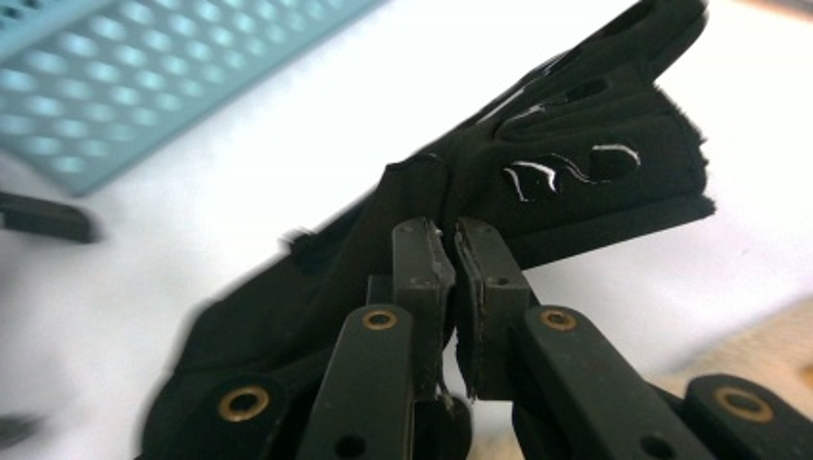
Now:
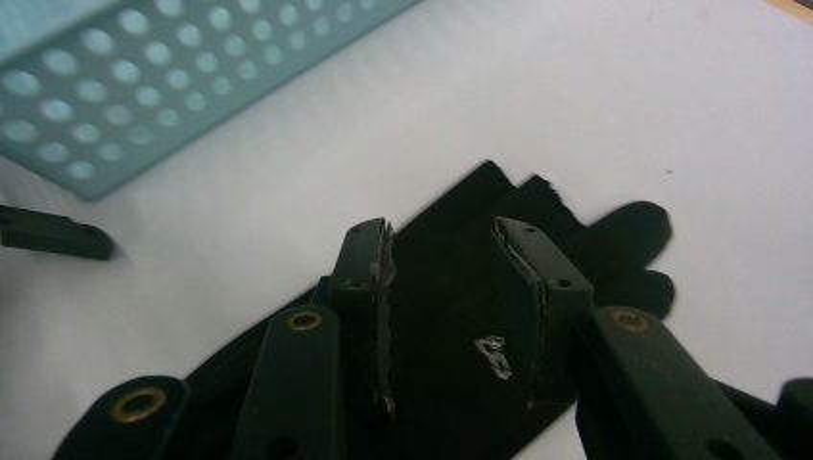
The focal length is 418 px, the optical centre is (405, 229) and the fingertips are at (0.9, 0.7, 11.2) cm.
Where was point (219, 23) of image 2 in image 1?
[211, 16]
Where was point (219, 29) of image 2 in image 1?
[211, 21]
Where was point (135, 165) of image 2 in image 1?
[116, 162]
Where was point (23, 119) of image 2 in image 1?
[22, 113]
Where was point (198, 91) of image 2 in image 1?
[176, 90]
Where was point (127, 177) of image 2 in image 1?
[109, 174]
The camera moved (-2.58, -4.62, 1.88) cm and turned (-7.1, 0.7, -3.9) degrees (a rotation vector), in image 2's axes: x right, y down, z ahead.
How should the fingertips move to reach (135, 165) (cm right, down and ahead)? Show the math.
In image 1: (116, 162)
Lens distortion: small
With the camera's turn undone = (116, 162) rotated by (7.1, -0.7, 3.9) degrees = (106, 86)
Disparity in y = 86 − 165 = -79 px
Pixels from centre = 86 − 229 = -143 px
Depth = (focal length × move down − pixels from centre × move ahead) ÷ disparity = (418 × (-4.62) − (-143) × 1.88) ÷ (-79) = (-1931.16 − (-268.84)) ÷ (-79) = -1662.32 ÷ (-79) = 21.0 cm
Right of the camera = (x − centre x) × depth ÷ focal length = (135 − 405) × 21.0 ÷ 418 = -13.6 cm
Down from the camera = (y − centre y) × depth ÷ focal length = (165 − 229) × 21.0 ÷ 418 = -3.2 cm
Offset = (right, down, depth) − fingertips = (-13.6, -3.2, 21.0) − (0.9, 0.7, 11.2) = (-14.5, -3.9, 9.8) cm
Between the fingers? no
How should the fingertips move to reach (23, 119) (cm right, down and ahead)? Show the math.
In image 1: (22, 113)
Lens distortion: small
With the camera's turn undone = (22, 113) rotated by (7.1, -0.7, 3.9) degrees = (5, 25)
Disparity in y = 25 − 119 = -94 px
Pixels from centre = 25 − 229 = -204 px
Depth = (focal length × move down − pixels from centre × move ahead) ÷ disparity = (418 × (-4.62) − (-204) × 1.88) ÷ (-94) = (-1931.16 − (-383.52)) ÷ (-94) = -1547.64 ÷ (-94) = 16.5 cm
Right of the camera = (x − centre x) × depth ÷ focal length = (23 − 405) × 16.5 ÷ 418 = -15.1 cm
Down from the camera = (y − centre y) × depth ÷ focal length = (119 − 229) × 16.5 ÷ 418 = -4.3 cm
Offset = (right, down, depth) − fingertips = (-15.1, -4.3, 16.5) − (0.9, 0.7, 11.2) = (-16.0, -5.0, 5.3) cm
Between the fingers? no
